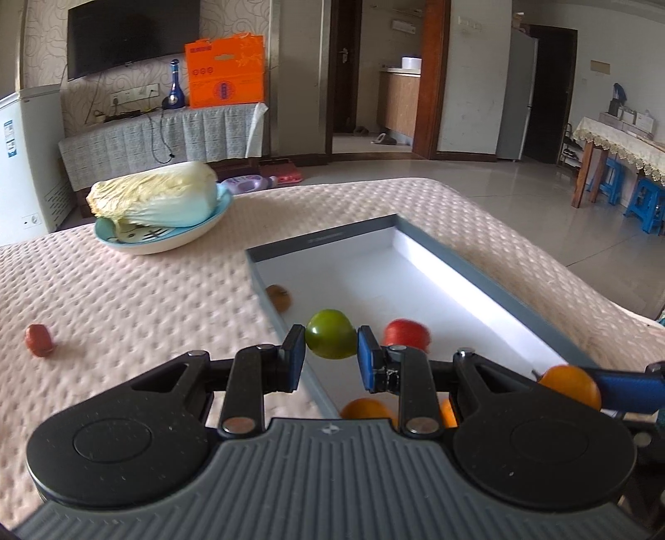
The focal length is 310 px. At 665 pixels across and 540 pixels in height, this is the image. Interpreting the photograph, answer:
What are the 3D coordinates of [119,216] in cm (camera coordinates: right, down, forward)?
(-28.5, -5.9, 34.3)

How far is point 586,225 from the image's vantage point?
1.722 metres

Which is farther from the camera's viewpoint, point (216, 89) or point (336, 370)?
point (216, 89)

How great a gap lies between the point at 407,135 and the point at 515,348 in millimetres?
3096

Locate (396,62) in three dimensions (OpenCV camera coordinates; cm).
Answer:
(76.2, -232.2, 306.2)

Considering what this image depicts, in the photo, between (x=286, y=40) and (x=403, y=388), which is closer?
(x=403, y=388)

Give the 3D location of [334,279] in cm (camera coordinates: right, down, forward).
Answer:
(0.3, 1.8, 30.3)

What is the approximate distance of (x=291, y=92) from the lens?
184.2 cm

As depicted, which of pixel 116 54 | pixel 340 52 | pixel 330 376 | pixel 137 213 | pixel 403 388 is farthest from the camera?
pixel 340 52

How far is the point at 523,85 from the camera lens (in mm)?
2430

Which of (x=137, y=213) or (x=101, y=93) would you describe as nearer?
(x=137, y=213)

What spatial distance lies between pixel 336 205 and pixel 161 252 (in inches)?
10.11

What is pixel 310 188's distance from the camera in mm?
523

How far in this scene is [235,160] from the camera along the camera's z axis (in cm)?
161.6

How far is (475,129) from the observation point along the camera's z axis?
8.303ft

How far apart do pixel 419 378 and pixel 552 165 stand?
4456 mm

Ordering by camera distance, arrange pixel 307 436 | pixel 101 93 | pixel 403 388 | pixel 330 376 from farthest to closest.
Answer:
pixel 101 93 > pixel 330 376 > pixel 403 388 > pixel 307 436

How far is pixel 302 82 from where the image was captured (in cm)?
182.8

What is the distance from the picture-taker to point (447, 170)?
237.7 centimetres

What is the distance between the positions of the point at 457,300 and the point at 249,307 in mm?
195

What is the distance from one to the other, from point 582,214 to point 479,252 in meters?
2.421

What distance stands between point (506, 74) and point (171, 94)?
9.480 feet

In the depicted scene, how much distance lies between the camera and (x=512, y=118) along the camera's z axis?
2.620 m
